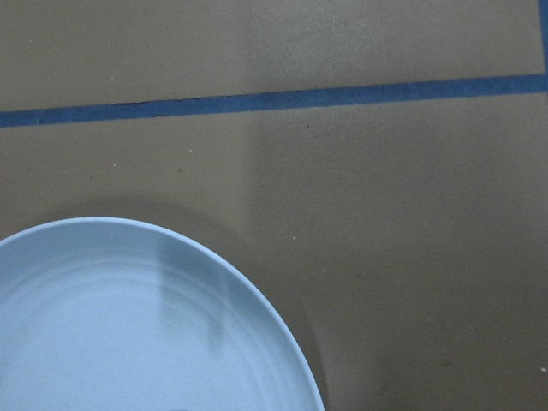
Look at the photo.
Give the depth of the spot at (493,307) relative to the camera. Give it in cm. Roughly 19.5 cm
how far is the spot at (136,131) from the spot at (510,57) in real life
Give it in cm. Roughly 20.8 cm
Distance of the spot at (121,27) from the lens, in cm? Roughly 23.9 cm
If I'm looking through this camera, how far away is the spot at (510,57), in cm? Roughly 20.7 cm
